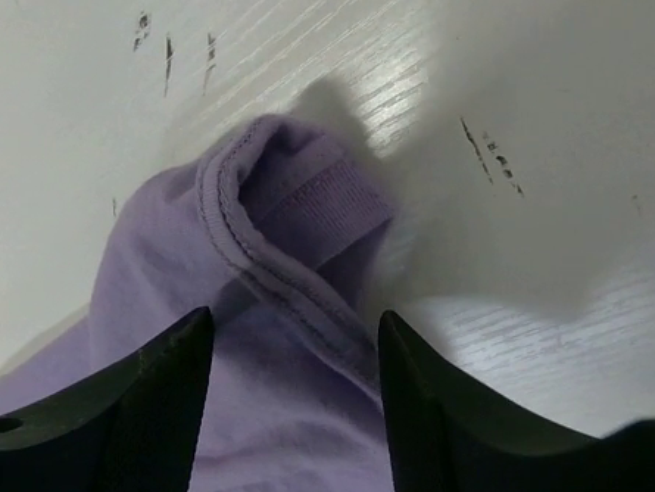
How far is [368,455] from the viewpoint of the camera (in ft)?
0.529

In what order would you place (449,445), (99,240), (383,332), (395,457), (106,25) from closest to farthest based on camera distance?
1. (449,445)
2. (395,457)
3. (383,332)
4. (106,25)
5. (99,240)

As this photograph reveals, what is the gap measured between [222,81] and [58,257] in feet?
0.341

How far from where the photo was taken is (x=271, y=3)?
0.454ft

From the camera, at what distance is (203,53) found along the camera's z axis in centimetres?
15.1

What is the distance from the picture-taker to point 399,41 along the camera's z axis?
0.130m

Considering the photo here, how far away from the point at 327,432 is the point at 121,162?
10.3 cm

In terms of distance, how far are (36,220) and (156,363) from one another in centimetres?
13.2

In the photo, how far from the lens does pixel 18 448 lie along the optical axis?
0.060m

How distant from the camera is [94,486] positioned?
72 millimetres

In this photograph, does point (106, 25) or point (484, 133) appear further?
point (106, 25)

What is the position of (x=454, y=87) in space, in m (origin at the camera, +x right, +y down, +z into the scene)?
(0.028, -0.035, 0.129)

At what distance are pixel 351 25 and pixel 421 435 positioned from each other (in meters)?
0.092

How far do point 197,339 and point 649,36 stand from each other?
0.367ft

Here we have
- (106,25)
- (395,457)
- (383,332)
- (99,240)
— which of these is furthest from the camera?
(99,240)

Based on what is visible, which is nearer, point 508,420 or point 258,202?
point 508,420

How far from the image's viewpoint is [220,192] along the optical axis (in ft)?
0.427

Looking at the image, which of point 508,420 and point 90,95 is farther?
point 90,95

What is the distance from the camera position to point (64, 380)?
0.771ft

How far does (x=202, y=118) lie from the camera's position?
160 mm

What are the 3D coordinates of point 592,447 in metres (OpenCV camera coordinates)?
(0.019, 0.014, 0.041)

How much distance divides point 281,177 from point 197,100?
0.040m

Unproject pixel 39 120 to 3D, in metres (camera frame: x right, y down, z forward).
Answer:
(-0.094, -0.041, 0.186)
